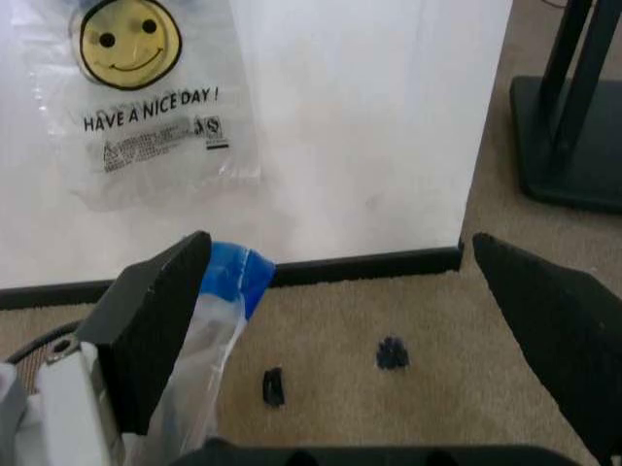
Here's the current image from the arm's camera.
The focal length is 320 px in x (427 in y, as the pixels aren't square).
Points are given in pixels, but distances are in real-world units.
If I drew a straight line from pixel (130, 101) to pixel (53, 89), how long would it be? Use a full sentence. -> As the crow flies, pixel (130, 101) to pixel (53, 89) is 10.2 centimetres.
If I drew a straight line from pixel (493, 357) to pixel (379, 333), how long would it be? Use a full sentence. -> As the crow flies, pixel (493, 357) to pixel (379, 333) is 19.7 centimetres.
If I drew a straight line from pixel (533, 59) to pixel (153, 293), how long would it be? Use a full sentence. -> As the crow flies, pixel (533, 59) to pixel (153, 293) is 141.1 centimetres.
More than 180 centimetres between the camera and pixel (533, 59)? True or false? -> false
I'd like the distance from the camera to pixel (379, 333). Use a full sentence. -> As far as I can tell, pixel (379, 333) is 60.6 centimetres from the camera.
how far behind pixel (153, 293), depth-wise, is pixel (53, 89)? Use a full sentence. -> Along the optical axis, pixel (53, 89) is offset behind pixel (153, 293) by 35.3 centimetres.
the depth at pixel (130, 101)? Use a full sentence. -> From the lens, pixel (130, 101) is about 44.7 centimetres away.
